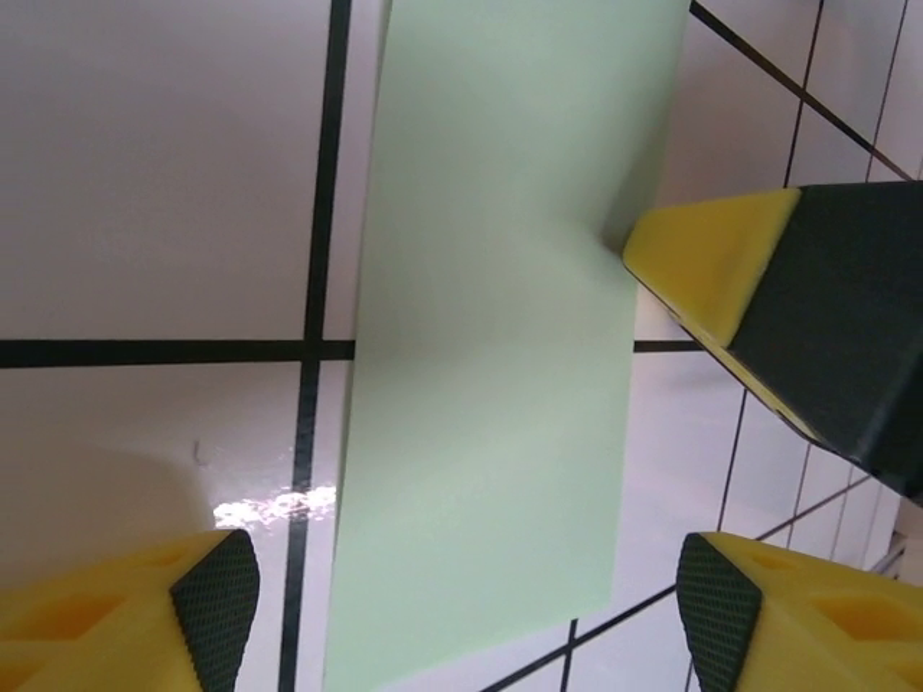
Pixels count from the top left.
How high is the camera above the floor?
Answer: 9.6cm
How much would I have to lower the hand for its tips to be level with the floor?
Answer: 3.4cm
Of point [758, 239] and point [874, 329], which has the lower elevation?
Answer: Point [758, 239]
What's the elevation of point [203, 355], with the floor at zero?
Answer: 0.0cm
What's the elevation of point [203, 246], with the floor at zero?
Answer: 0.0cm
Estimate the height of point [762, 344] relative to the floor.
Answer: 5.0cm
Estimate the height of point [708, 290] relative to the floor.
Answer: 3.7cm
